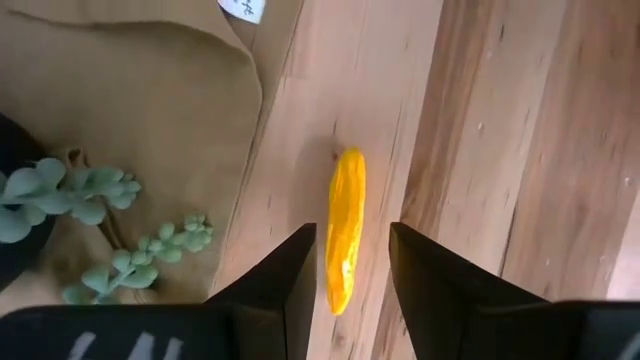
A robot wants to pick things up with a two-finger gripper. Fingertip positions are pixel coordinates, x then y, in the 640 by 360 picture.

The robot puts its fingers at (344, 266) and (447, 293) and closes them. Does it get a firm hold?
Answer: No

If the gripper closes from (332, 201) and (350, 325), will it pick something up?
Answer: No

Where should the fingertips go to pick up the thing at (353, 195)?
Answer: [[300, 229], [388, 234]]

